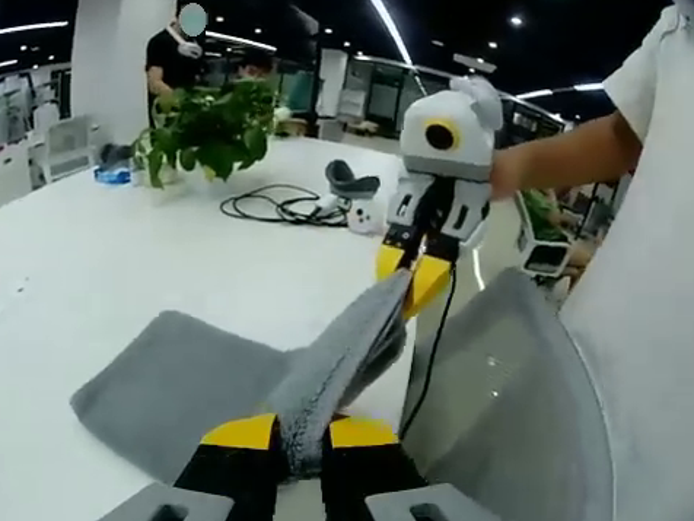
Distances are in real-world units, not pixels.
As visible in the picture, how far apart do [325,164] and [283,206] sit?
0.564m

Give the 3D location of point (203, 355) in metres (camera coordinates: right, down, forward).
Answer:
(-0.163, 0.108, 0.315)

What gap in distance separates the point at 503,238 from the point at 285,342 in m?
3.641

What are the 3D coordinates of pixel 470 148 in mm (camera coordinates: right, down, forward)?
(101, -90, 224)

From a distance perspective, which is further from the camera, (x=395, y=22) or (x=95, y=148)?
(x=395, y=22)

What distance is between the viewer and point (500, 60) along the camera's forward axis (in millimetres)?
4314

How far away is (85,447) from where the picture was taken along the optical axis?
0.556 ft

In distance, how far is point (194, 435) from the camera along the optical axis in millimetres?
230

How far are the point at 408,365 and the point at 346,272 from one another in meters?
0.215

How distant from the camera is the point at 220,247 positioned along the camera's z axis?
527 millimetres

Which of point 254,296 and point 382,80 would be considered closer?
point 254,296

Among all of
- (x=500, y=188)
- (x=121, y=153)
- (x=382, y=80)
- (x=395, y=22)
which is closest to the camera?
(x=500, y=188)

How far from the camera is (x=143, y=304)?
360 mm

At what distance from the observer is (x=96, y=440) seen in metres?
0.182

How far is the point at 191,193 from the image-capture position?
28.85 inches

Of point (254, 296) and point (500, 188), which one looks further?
point (254, 296)

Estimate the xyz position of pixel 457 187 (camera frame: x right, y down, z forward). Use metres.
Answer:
(0.096, -0.063, 0.251)

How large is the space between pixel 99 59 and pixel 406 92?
5.663 m

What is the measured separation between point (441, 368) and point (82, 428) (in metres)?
0.407

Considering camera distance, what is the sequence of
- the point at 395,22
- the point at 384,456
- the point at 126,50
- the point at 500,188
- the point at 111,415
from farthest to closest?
the point at 395,22 > the point at 126,50 > the point at 500,188 > the point at 111,415 > the point at 384,456

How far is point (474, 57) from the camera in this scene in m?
4.581

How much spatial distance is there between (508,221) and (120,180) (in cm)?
452.6

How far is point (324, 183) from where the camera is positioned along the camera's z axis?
975mm
